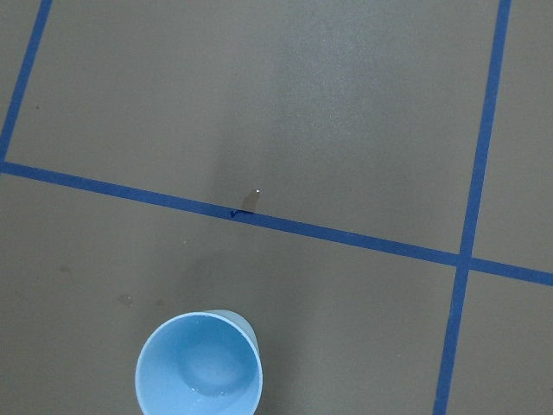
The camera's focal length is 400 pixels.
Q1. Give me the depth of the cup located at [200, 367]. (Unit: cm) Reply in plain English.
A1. From where the picture was taken, the cup located at [200, 367] is about 30.8 centimetres away.

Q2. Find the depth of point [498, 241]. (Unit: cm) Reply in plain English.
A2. The camera sees point [498, 241] at a depth of 31.9 centimetres.

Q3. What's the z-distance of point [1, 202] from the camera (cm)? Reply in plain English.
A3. The range from the camera to point [1, 202] is 33.6 centimetres.

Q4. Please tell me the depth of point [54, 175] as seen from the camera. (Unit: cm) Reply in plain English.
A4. The estimated depth of point [54, 175] from the camera is 33.6 centimetres.

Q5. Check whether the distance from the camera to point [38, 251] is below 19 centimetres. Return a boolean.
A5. false

